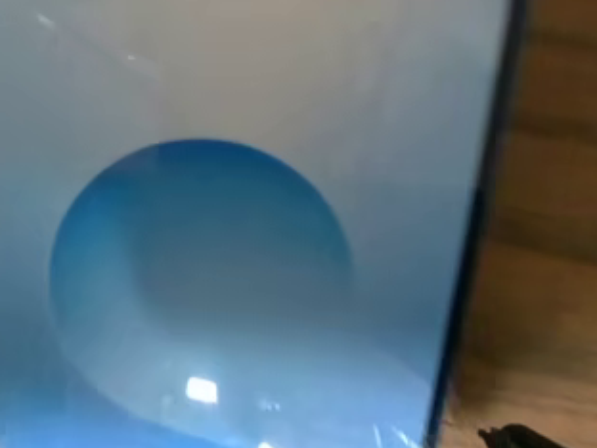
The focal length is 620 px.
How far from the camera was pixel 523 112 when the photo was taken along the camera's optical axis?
0.095m

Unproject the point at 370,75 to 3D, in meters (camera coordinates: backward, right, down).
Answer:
(-0.086, 0.009, -0.020)

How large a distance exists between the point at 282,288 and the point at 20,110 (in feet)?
0.142

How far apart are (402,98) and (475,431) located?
5.9 centimetres

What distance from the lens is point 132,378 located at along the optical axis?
90 mm

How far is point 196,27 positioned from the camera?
80mm

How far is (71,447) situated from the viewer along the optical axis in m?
0.092

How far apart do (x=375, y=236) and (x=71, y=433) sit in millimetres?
55

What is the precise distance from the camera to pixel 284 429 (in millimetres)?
95

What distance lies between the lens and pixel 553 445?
0.093m

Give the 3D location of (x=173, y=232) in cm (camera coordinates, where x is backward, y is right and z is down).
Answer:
(-8.4, -1.7, 0.1)

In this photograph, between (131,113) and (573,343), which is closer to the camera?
(131,113)

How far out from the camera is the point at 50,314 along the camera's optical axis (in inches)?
3.35

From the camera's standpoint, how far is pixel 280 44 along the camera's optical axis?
0.270ft

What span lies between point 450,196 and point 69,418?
65 millimetres

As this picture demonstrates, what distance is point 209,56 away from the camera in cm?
8.0

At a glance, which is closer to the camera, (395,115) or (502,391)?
(395,115)

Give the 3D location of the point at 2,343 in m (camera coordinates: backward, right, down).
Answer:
(-0.086, -0.044, 0.018)

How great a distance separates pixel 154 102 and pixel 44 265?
28mm
